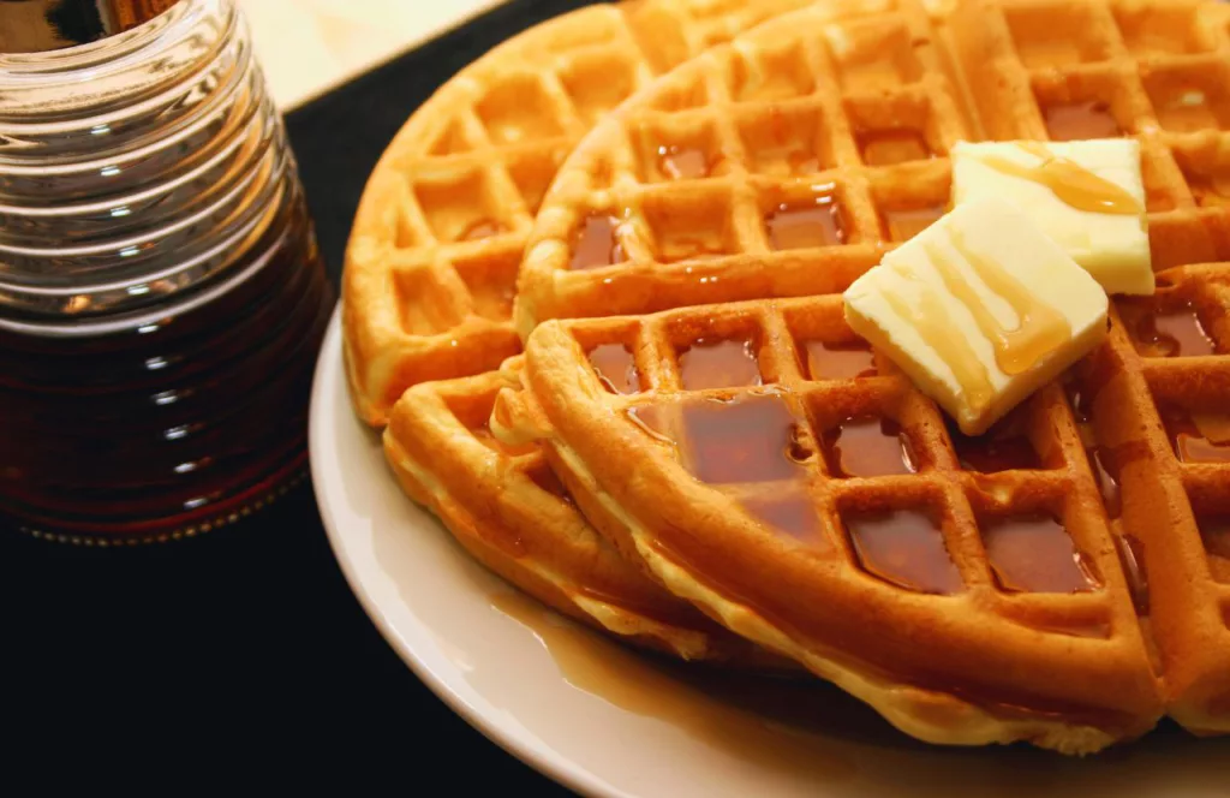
nearest pick (the butter pat at (x=978, y=310), the spot at pixel (x=592, y=81)): the butter pat at (x=978, y=310)
distance from camera to the spot at pixel (x=143, y=105): 33.1 cm
straight-line distance the butter pat at (x=978, y=310) to the spot at pixel (x=592, y=81): 12.1 cm
distance from camera to the spot at pixel (x=179, y=459): 36.4 cm
the spot at pixel (x=179, y=459) / the spot at pixel (x=85, y=565) distance: 2.9 cm
measured depth of the spot at pixel (x=85, y=565): 37.0 cm
